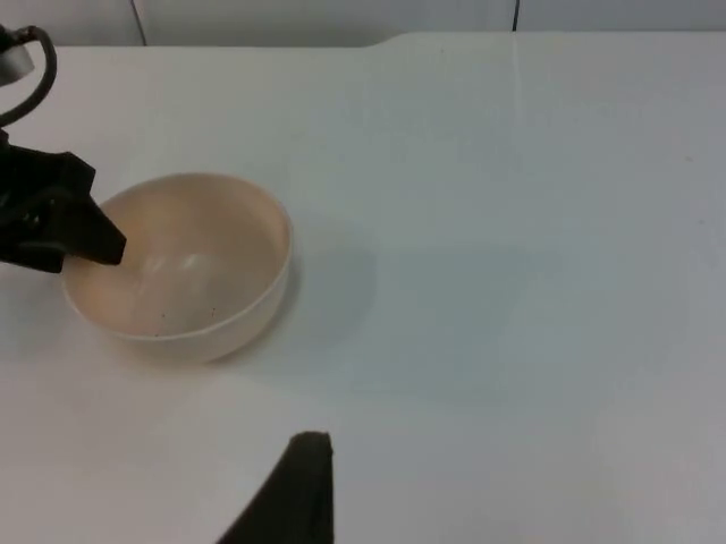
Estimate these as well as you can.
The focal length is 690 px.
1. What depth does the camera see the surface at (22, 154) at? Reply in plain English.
It's 0.390 m away.
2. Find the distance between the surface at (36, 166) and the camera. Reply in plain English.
Somewhere near 0.386 m.
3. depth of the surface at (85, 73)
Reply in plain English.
Its depth is about 0.703 m.
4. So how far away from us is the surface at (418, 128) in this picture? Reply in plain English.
0.622 m.
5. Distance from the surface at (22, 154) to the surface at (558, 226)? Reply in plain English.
My estimate is 0.371 m.
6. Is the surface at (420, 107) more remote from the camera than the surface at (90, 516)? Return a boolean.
true
